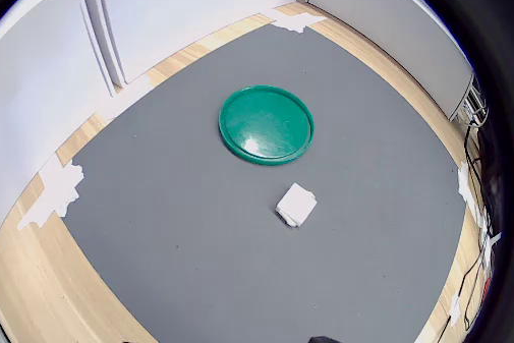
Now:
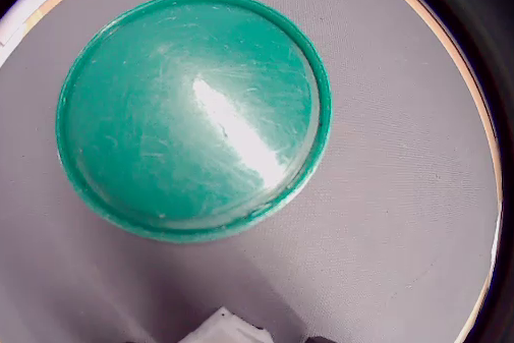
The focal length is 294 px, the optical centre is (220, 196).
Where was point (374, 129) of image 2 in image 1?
[330, 131]
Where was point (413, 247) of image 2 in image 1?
[360, 170]
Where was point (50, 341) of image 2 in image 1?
[201, 232]
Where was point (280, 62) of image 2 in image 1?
[295, 113]
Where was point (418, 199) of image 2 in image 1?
[356, 153]
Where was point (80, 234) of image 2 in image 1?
[234, 168]
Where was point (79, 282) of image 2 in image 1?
[232, 187]
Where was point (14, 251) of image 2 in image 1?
[186, 184]
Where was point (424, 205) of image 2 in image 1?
[361, 155]
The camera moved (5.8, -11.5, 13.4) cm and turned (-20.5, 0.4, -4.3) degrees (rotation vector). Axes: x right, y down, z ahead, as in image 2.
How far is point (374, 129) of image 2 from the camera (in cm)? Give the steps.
Same point in image 1: (330, 131)
Lens distortion: too large to triangulate
Estimated depth ≈ 8.1 cm
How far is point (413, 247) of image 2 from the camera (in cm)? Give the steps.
Same point in image 1: (360, 170)
Lens distortion: too large to triangulate
Estimated depth ≈ 8.1 cm
